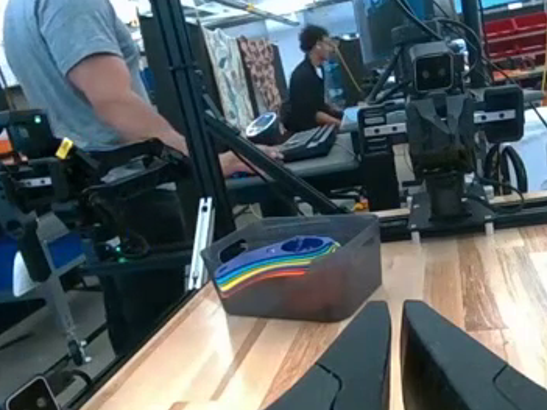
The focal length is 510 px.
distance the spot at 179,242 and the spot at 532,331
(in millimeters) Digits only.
676
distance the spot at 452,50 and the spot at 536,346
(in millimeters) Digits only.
366
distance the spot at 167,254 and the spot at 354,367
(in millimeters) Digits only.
845
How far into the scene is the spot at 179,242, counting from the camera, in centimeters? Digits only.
96.9
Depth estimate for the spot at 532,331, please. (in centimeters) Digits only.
43.3
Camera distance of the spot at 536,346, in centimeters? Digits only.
40.8
